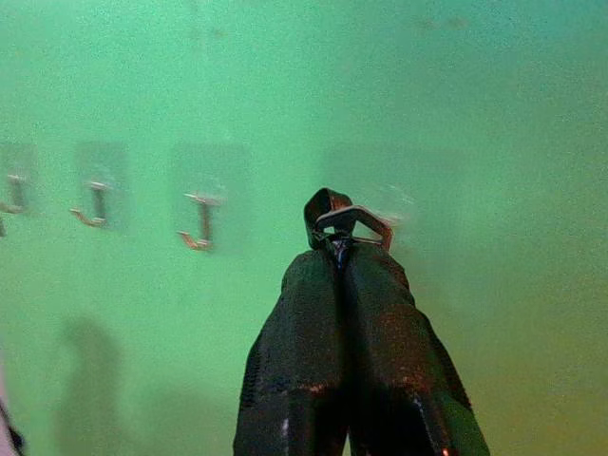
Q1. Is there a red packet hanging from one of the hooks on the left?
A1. No, the hooks on the left have nothing hanging from them.

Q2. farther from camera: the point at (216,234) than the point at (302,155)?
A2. yes

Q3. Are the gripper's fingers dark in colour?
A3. Yes, the gripper's fingers are dark.

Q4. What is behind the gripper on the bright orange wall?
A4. The wall is green rather than orange, and it has hooks stuck on it.

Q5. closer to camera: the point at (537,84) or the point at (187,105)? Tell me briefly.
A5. The point at (537,84), I think.

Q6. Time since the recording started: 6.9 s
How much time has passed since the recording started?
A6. 6.9 seconds

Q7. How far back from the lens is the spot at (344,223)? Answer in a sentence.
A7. I'd estimate 10.9 centimeters.

